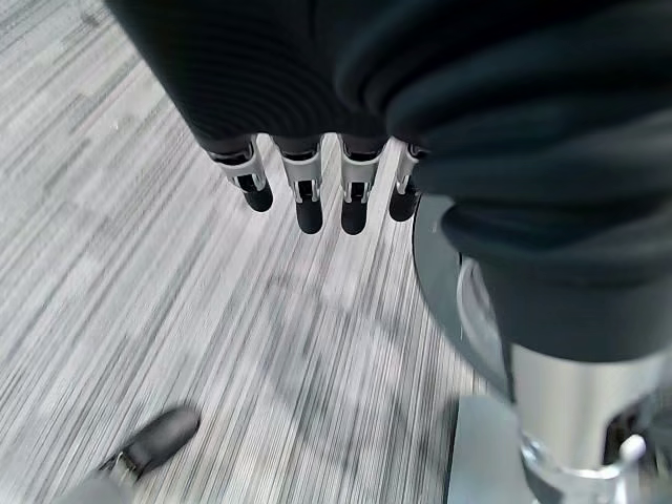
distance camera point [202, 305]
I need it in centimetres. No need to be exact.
55 centimetres.
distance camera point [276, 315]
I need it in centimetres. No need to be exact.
59 centimetres.
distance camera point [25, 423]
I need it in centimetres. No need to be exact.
42 centimetres.
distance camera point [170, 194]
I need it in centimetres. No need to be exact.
59 centimetres.
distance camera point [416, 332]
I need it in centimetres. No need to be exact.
69 centimetres.
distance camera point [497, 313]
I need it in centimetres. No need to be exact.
8 centimetres.
